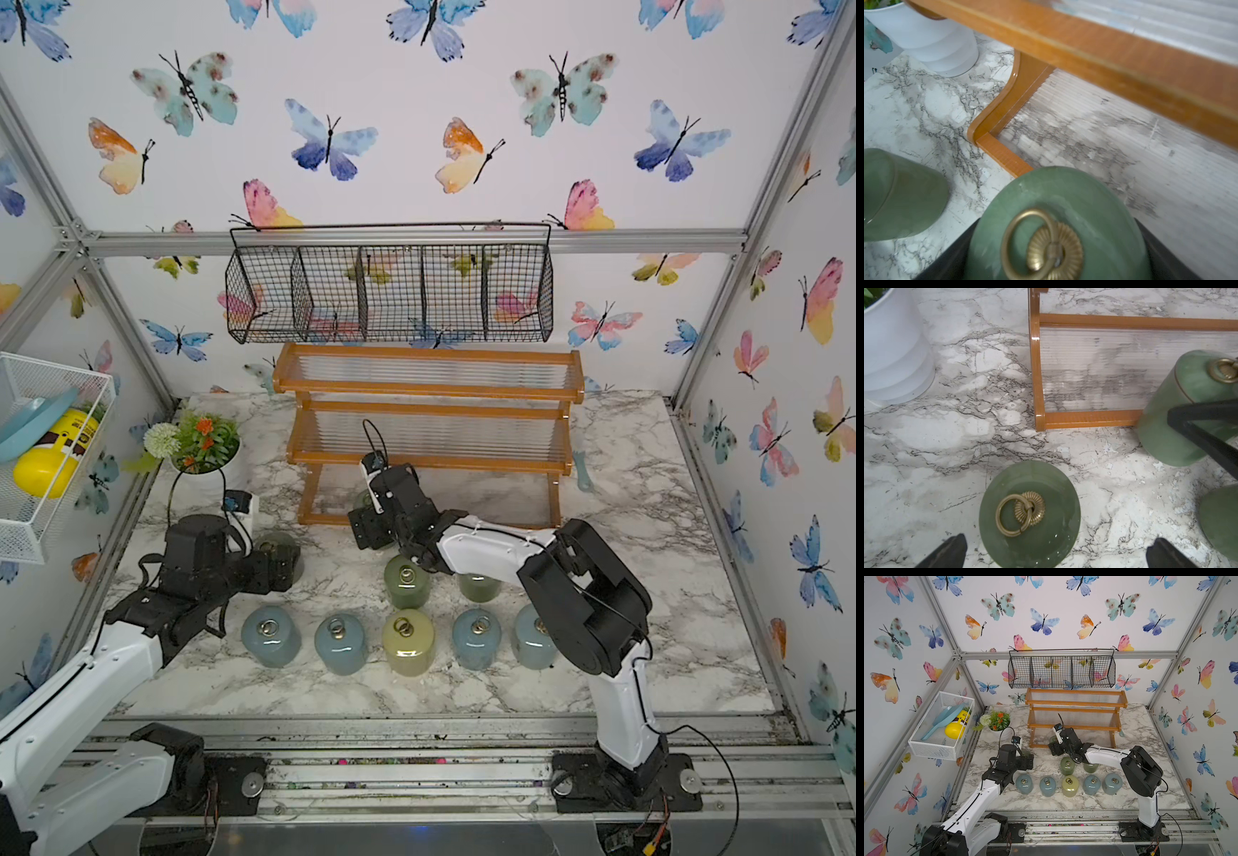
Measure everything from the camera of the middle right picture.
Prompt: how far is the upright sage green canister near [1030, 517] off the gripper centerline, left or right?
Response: Left by 0.6 in.

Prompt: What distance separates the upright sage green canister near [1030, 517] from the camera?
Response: 5.1 in.

